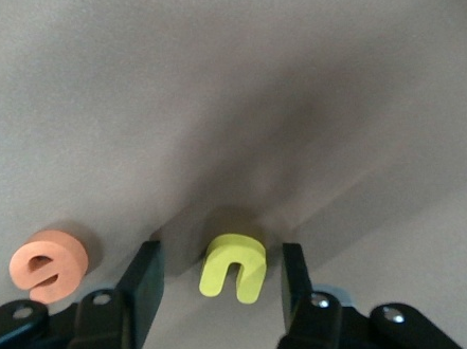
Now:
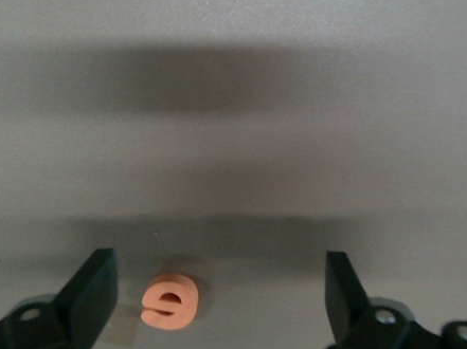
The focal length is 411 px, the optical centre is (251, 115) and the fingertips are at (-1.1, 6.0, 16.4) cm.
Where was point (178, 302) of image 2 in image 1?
[56, 266]
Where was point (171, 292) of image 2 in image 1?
[43, 254]
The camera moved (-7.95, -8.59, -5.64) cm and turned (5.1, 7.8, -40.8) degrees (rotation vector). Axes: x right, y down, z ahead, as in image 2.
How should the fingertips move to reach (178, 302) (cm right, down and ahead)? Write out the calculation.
Same point in image 1: (56, 266)
Lens distortion: small
With the camera's turn undone = (56, 266) rotated by (-5.1, -7.8, 40.8) degrees = (-92, 115)
Parallax in x = -92 - 178 = -270 px
Pixels from centre = -92 - 251 = -343 px
Depth = (focal length * move right - pixels from centre * move ahead) / parallax = (411 * (-7.95) - (-343) * (-5.64)) / (-270) = (-3267.45 - 1934.52) / (-270) = -5201.97 / (-270) = 19.3 cm
Right of the camera = (x - centre x) * depth / focal length = (178 - 251) * 19.3 / 411 = -3.4 cm
Down from the camera = (y - centre y) * depth / focal length = (302 - 115) * 19.3 / 411 = 8.8 cm
Offset = (right, down, depth) - fingertips = (-3.4, 8.8, 19.3) - (-1.1, 6.0, 16.4) = (-2.3, 2.8, 2.9) cm
Would closing now pinch that exact spot? no
